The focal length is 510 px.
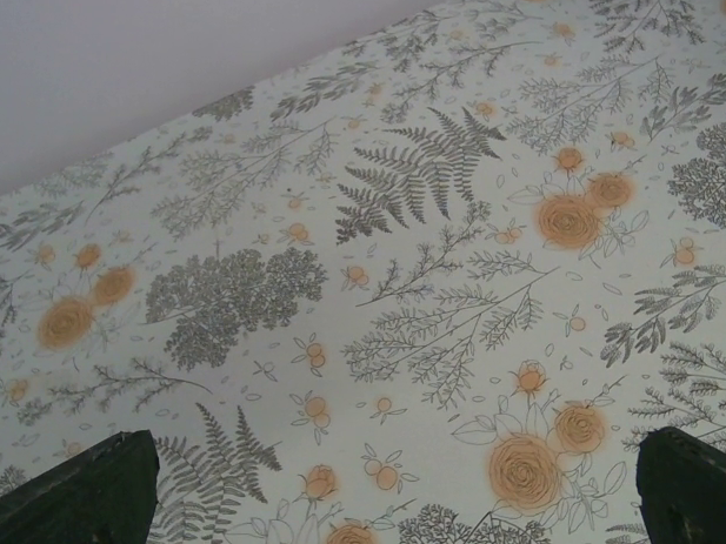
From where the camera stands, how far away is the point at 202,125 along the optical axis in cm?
44.9

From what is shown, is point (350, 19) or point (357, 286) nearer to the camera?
point (357, 286)

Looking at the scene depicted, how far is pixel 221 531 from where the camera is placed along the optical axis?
0.290 m

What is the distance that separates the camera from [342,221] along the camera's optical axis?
0.379m

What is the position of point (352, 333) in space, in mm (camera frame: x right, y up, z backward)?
(-7, -40, -336)

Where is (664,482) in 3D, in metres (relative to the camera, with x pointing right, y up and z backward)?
(0.051, -0.035, -0.083)

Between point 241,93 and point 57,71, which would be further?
point 241,93

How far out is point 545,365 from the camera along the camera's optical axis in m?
0.306

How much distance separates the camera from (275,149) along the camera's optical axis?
0.423 meters

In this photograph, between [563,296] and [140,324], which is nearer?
[563,296]

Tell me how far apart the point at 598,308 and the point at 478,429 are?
0.110 meters

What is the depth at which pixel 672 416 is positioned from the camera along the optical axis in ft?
0.924

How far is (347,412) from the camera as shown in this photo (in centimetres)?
31.1

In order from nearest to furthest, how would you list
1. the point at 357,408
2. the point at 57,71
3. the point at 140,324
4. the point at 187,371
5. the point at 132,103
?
the point at 357,408 → the point at 187,371 → the point at 140,324 → the point at 57,71 → the point at 132,103

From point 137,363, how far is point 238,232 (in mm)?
116

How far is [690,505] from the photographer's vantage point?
75 millimetres

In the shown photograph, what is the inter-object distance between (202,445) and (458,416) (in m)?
0.157

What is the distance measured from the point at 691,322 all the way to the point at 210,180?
36.2cm

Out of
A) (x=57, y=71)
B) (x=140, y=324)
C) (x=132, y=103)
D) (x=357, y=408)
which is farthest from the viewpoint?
(x=132, y=103)

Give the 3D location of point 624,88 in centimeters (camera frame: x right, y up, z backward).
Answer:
(21.1, 14.8, -40.0)

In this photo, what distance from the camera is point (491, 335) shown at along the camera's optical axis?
1.053ft

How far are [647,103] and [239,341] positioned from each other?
35.8 centimetres

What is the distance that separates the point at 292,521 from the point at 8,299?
27.6cm
